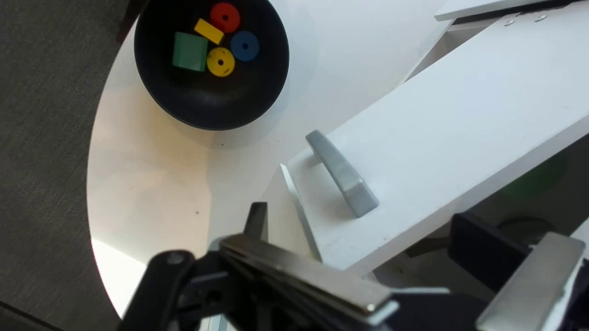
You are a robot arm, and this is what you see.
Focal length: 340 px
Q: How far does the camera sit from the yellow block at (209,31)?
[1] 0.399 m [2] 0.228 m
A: 1
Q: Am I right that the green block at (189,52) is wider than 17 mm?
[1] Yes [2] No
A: 1
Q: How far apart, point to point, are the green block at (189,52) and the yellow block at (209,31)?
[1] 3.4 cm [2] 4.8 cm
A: 1
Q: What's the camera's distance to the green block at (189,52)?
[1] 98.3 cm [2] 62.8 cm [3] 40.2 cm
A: 3
